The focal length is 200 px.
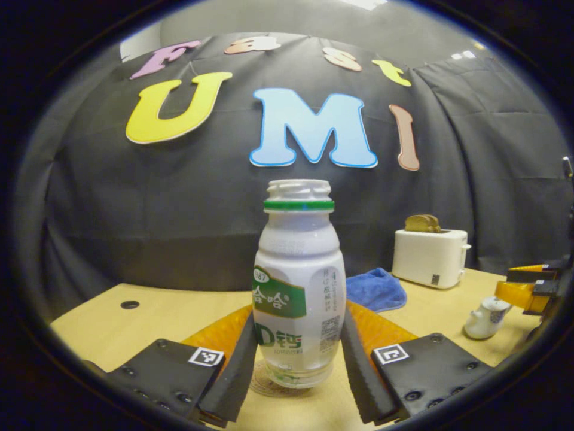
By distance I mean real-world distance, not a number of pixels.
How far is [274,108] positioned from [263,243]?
525 millimetres

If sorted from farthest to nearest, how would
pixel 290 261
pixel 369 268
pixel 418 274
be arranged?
1. pixel 369 268
2. pixel 418 274
3. pixel 290 261

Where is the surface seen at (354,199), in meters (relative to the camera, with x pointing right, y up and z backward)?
(0.193, 0.053, -0.533)

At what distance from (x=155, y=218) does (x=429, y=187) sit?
96.2cm

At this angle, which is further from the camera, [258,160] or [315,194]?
[258,160]

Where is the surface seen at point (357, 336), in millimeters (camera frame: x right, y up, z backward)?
(36, -73, -78)

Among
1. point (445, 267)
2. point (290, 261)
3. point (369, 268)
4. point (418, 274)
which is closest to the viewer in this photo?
point (290, 261)

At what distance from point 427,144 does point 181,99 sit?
96.9cm

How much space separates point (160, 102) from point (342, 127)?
596 millimetres

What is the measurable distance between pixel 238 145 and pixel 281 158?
12.0cm

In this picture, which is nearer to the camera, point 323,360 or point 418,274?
point 323,360

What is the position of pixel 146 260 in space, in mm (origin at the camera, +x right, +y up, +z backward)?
(-419, -147, -444)

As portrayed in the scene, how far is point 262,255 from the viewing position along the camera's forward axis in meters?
0.097

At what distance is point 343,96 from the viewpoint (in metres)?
0.517

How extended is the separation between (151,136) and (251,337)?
60.5cm

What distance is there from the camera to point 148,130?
410 millimetres

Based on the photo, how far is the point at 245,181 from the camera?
0.475 metres

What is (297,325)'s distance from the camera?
0.085 m

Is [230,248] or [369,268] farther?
[369,268]

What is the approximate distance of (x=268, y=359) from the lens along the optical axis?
0.330 ft

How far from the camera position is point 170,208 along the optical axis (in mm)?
445

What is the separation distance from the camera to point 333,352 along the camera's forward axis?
0.102m

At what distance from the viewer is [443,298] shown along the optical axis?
312mm
